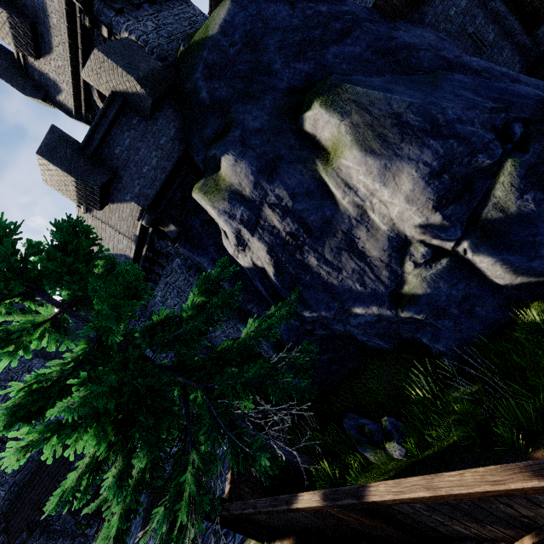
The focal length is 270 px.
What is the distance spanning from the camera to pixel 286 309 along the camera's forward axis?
6219mm

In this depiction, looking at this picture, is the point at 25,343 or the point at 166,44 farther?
the point at 166,44

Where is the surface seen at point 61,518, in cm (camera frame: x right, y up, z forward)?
(-1252, -1464, 1619)

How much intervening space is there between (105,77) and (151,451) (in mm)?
9774

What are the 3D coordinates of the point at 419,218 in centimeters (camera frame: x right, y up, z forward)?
(314, 113, 579)

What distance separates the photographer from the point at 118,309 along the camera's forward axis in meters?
4.73

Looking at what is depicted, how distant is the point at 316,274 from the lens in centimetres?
707

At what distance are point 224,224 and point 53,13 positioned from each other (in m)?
10.0

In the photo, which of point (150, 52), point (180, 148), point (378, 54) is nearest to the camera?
point (378, 54)

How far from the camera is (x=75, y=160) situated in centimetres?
829

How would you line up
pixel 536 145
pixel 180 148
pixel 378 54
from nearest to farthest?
pixel 536 145
pixel 378 54
pixel 180 148

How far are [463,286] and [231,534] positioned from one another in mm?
7798

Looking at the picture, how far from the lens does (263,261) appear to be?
756 centimetres

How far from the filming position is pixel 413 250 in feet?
20.2

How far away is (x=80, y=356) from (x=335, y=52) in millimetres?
9680

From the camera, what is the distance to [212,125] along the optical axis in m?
7.96

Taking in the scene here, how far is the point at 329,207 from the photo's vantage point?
677 cm

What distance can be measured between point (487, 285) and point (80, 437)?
7.88 metres

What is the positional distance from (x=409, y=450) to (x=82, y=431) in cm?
552

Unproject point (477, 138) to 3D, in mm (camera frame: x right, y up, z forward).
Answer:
(3995, 2589, 5293)

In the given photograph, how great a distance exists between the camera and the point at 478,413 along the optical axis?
4.77 metres

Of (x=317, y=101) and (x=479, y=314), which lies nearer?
(x=479, y=314)

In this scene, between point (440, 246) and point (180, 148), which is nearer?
point (440, 246)
